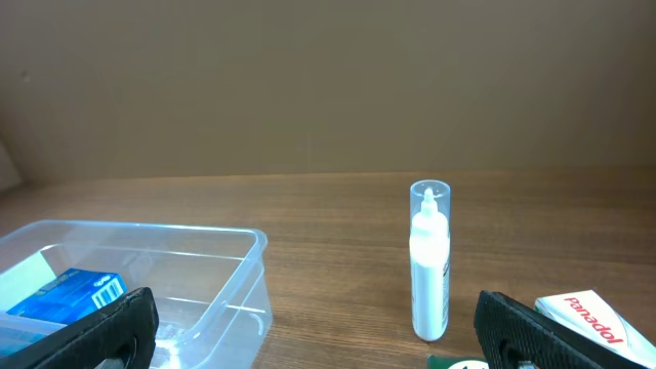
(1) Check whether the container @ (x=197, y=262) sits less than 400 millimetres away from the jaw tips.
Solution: Yes
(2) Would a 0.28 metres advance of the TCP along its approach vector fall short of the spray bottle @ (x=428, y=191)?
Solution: No
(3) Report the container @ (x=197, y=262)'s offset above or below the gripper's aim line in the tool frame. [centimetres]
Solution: Down: 14.8 centimetres
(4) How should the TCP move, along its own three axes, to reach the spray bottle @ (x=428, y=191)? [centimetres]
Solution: Right: 7.7 centimetres, down: 3.8 centimetres, forward: 15.3 centimetres
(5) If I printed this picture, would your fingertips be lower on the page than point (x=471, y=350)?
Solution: No
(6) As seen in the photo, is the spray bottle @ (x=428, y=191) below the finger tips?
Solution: No
